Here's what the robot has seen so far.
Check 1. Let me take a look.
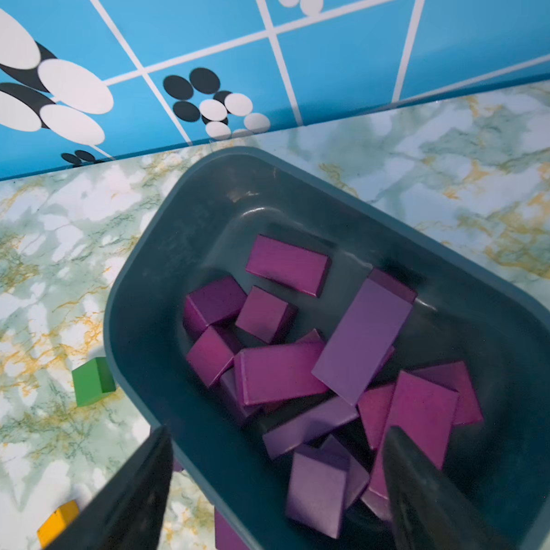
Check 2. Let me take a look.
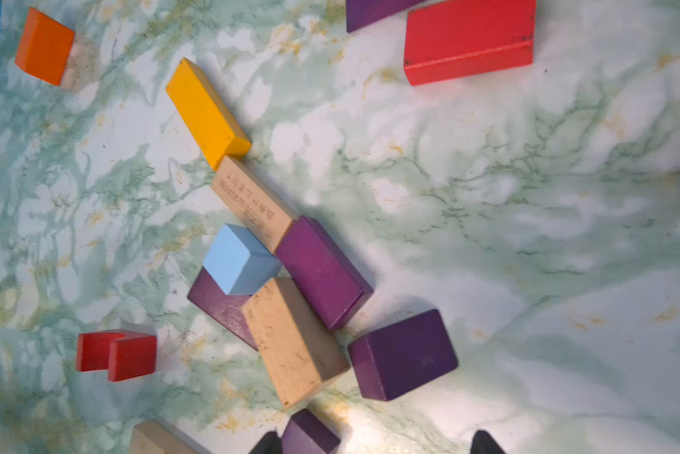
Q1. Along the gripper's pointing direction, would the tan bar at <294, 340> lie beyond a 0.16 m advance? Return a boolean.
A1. false

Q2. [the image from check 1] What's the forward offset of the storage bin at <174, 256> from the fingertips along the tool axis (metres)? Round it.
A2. 0.15 m forward.

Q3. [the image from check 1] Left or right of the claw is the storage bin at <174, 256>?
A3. Going by the photo, left.

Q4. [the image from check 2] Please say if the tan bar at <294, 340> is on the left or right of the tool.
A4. I'd say left.

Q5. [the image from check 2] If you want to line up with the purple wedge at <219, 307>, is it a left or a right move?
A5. Left, no doubt.

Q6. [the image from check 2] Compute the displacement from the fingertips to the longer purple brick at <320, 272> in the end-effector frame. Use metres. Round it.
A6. Move the gripper 0.03 m to the left, 0.01 m up and 0.09 m forward.

